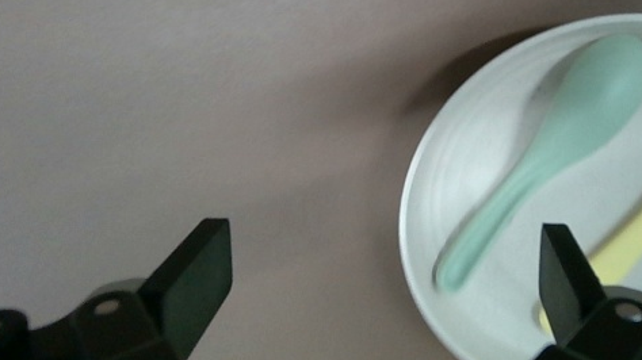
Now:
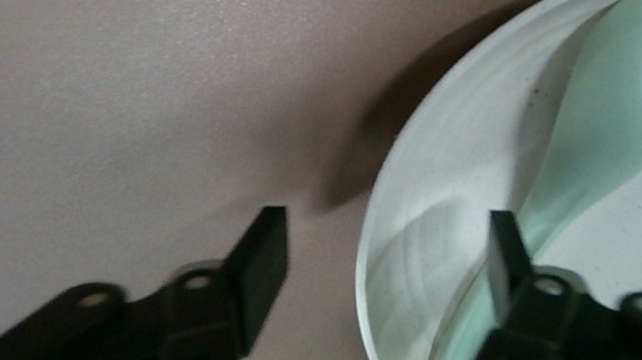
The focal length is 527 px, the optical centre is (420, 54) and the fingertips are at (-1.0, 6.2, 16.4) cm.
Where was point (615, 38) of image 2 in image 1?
[594, 61]
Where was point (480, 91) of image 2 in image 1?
[502, 81]
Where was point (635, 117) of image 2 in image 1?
[600, 114]
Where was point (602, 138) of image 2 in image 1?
[576, 125]
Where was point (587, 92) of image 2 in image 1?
[571, 93]
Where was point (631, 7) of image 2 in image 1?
[608, 43]
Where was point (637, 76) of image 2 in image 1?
[605, 89]
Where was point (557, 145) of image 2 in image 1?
[546, 125]
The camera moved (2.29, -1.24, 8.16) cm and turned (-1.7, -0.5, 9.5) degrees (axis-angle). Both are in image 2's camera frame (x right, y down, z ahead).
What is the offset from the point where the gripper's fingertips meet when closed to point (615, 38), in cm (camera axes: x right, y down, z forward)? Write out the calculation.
In image 1: (594, 61)
Lens distortion: small
Without the rotation = (594, 61) rotated by (1.7, 0.5, -9.5) degrees = (597, 16)
Shift in y = 16 − 38 = -22 px
Pixels from centre = 16 − 54 = -38 px
Depth = (focal length × move down − pixels from centre × move ahead) ÷ shift = (527 × (-1.24) − (-38) × 8.16) ÷ (-22) = (-653.48 − (-310.08)) ÷ (-22) = -343.4 ÷ (-22) = 15.6 cm
Right of the camera = (x − centre x) × depth ÷ focal length = (615 − 420) × 15.6 ÷ 527 = 5.8 cm
Down from the camera = (y − centre y) × depth ÷ focal length = (38 − 54) × 15.6 ÷ 527 = -0.5 cm
Offset = (right, down, depth) − fingertips = (5.8, -0.5, 15.6) − (-1.0, 6.2, 16.4) = (6.8, -6.7, -0.8) cm
Between the fingers? no
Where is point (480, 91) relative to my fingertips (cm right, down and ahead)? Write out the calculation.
In image 1: (502, 81)
Lens distortion: small
Without the rotation = (502, 81) rotated by (1.7, 0.5, -9.5) degrees = (509, 51)
Shift in y = 51 − 91 = -40 px
Pixels from centre = 51 − 54 = -3 px
Depth = (focal length × move down − pixels from centre × move ahead) ÷ shift = (527 × (-1.24) − (-3) × 8.16) ÷ (-40) = (-653.48 − (-24.48)) ÷ (-40) = -629 ÷ (-40) = 15.7 cm
Right of the camera = (x − centre x) × depth ÷ focal length = (480 − 420) × 15.7 ÷ 527 = 1.8 cm
Down from the camera = (y − centre y) × depth ÷ focal length = (91 − 54) × 15.7 ÷ 527 = 1.1 cm
Offset = (right, down, depth) − fingertips = (1.8, 1.1, 15.7) − (-1.0, 6.2, 16.4) = (2.8, -5.1, -0.7) cm
Between the fingers? no
